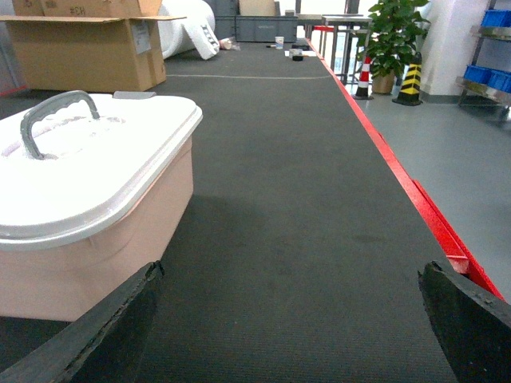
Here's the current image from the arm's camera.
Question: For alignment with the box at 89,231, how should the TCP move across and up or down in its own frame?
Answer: Left: 14 cm, down: 7 cm

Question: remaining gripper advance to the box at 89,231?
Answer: 11 cm

